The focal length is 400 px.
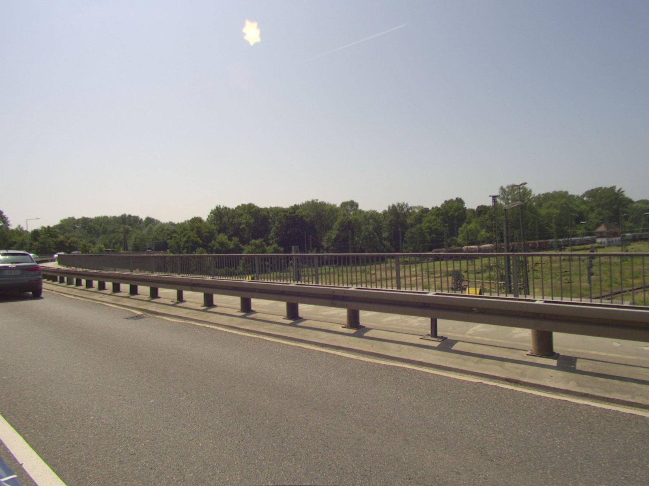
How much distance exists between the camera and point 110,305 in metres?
10.8

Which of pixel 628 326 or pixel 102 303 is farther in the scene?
pixel 102 303

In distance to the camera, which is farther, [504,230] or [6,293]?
[504,230]

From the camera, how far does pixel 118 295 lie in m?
12.4

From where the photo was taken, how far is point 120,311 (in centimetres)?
992

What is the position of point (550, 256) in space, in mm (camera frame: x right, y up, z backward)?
(3832, -219, -7207)

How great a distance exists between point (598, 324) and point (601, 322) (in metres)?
0.04

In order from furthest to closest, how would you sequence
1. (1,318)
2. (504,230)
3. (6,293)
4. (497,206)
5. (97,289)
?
(497,206), (504,230), (97,289), (6,293), (1,318)

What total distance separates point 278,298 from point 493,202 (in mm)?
58383

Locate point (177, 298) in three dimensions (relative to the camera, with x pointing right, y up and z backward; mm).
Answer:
(-3672, -1351, -9805)

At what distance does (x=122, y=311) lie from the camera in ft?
32.6

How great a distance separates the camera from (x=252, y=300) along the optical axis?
752cm

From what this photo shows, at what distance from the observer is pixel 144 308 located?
9.83 meters

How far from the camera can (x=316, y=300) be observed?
6652mm

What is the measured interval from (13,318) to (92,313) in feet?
5.58

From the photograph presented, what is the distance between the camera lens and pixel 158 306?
9918 mm

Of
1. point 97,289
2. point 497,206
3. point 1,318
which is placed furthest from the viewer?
point 497,206

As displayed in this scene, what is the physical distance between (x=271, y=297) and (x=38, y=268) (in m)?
8.75

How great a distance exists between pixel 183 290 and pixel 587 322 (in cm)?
759

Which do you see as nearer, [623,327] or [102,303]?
[623,327]

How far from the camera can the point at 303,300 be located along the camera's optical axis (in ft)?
22.2

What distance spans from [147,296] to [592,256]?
1117 centimetres

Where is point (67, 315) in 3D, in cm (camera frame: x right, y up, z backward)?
(-643, -176, -968)
